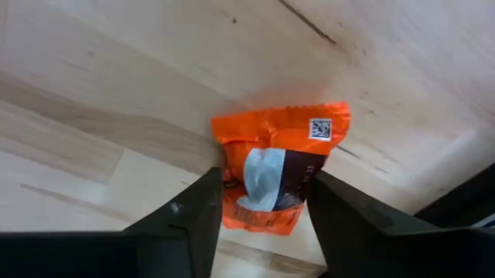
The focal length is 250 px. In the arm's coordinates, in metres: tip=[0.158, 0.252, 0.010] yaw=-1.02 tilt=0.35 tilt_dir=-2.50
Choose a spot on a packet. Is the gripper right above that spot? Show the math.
Packet: pixel (279, 141)
Where the gripper would land: (270, 179)
Offset right in the image ~ 0.001 m
Offset up in the image ~ 0.026 m
Image right, in the arm's axes = (cos(yaw), sin(yaw)) = (cos(-1.02), sin(-1.02)) = (0.523, -0.852)
Image up, in the arm's axes = (-sin(yaw), cos(yaw)) = (0.852, 0.523)
Move = offset right * image right + offset up * image up = 0.001 * (0.523, -0.852) + 0.026 * (0.852, 0.523) = (0.023, 0.013) m
Target = tip + move = (0.158, 0.252) + (0.023, 0.013) = (0.181, 0.265) m
Length of the move = sqrt(0.023**2 + 0.013**2) = 0.026 m
Lined up (within 0.02 m)? 0.026 >= 0.02, so no
